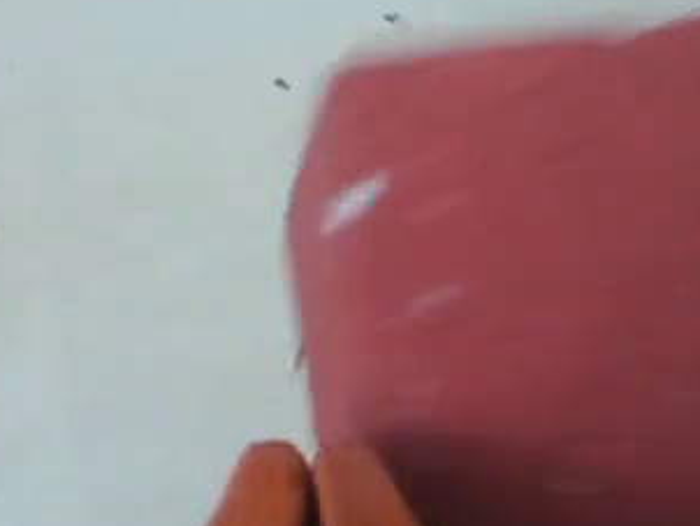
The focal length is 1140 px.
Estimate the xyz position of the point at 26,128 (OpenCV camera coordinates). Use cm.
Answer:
(-7.9, -3.3, 27.5)

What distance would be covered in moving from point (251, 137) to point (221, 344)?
0.053 m

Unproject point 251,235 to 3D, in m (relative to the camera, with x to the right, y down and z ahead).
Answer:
(-0.023, -0.007, 0.267)

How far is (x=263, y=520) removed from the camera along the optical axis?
0.097 metres

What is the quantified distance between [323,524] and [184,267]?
0.171 metres

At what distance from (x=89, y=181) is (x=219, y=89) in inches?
1.56

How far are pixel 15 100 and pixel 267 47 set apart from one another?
0.064 meters

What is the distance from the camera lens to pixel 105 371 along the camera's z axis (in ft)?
0.834

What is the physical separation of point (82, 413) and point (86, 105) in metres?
0.077

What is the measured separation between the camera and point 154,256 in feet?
0.867

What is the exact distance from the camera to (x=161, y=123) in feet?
0.908

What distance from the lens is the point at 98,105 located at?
0.278 metres

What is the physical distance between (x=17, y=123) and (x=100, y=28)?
33mm

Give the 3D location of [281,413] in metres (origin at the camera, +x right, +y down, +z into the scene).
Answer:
(-0.015, 0.033, 0.252)

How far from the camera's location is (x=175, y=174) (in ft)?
0.893

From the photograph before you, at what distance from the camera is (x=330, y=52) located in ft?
0.938

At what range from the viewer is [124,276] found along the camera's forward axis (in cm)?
26.2

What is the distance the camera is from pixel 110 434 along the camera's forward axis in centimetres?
24.9
